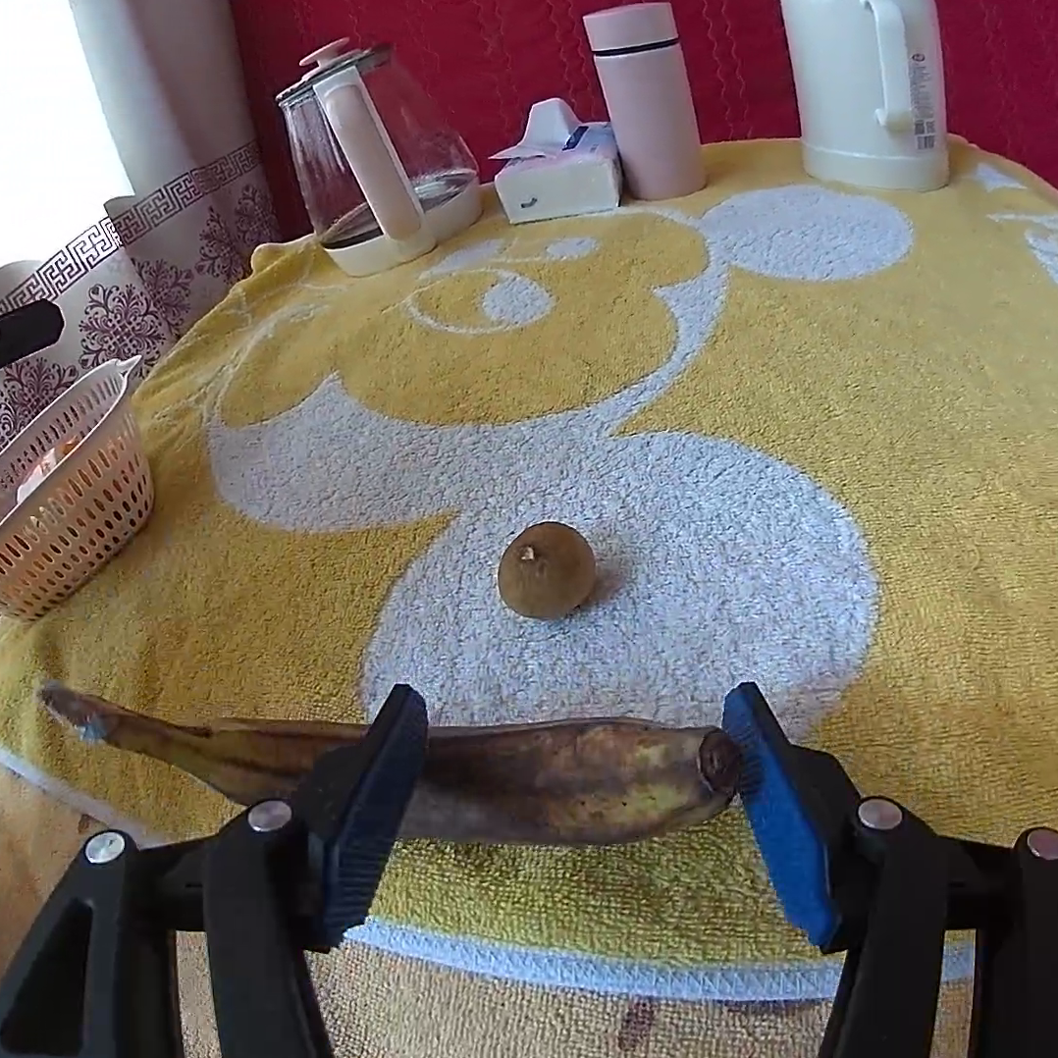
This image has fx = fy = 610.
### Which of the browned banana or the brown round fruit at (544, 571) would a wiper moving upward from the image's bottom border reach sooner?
the browned banana

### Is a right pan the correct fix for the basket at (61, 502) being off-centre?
no

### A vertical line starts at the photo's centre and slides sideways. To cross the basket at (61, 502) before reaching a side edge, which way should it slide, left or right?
left

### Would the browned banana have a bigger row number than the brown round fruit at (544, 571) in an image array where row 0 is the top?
yes

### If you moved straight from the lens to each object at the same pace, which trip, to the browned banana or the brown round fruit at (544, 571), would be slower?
the brown round fruit

